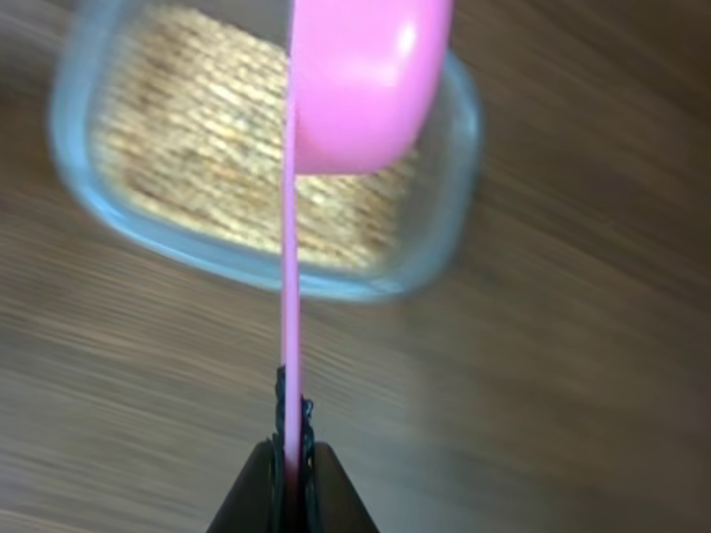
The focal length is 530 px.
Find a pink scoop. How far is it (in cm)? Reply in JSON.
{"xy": [370, 25], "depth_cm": 9.9}
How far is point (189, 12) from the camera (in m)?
0.22
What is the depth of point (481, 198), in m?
0.31
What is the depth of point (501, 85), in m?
0.31
